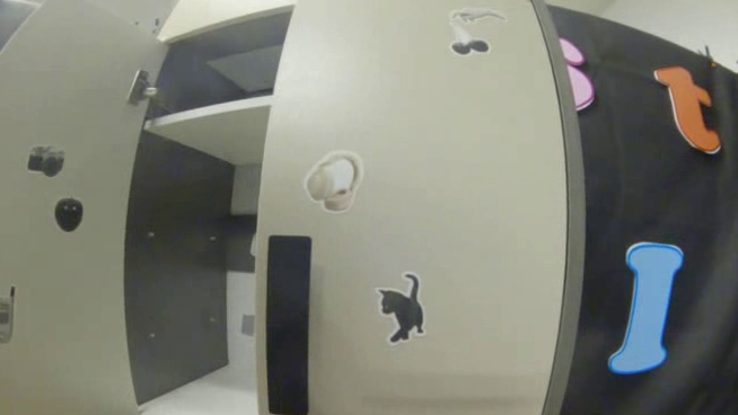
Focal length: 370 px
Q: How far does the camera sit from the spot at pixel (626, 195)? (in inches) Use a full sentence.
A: The camera sees the spot at pixel (626, 195) at a depth of 22.2 inches.
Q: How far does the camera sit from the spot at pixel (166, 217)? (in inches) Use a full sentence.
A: The camera sees the spot at pixel (166, 217) at a depth of 18.2 inches.
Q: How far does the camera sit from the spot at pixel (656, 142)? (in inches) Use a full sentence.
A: The camera sees the spot at pixel (656, 142) at a depth of 22.1 inches.
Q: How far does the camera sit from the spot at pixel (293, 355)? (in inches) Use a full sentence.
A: The camera sees the spot at pixel (293, 355) at a depth of 11.5 inches.
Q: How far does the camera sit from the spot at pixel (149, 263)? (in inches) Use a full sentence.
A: The camera sees the spot at pixel (149, 263) at a depth of 16.6 inches.
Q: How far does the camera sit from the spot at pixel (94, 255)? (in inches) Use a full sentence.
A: The camera sees the spot at pixel (94, 255) at a depth of 12.5 inches.
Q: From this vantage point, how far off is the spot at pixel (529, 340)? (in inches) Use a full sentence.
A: The estimated depth of the spot at pixel (529, 340) from the camera is 10.5 inches.
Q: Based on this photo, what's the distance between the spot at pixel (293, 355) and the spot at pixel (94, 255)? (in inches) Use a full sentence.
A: The Euclidean distance from the spot at pixel (293, 355) to the spot at pixel (94, 255) measures 10.4 inches.
